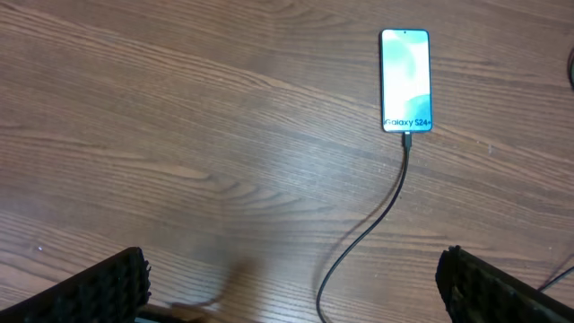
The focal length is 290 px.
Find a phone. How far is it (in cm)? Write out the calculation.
Location: (405, 56)
Opposite edges: (404, 28), (407, 131)
Span in the image = sqrt((407 - 404)**2 + (131 - 28)**2) = 103 px
Actual span ~ 15.7 cm
Depth = focal length * actual span / span in the image = 290 * 15.7 / 103 = 44.2 cm
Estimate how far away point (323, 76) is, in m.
0.435
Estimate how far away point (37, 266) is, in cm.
39.3
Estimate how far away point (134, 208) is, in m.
0.406
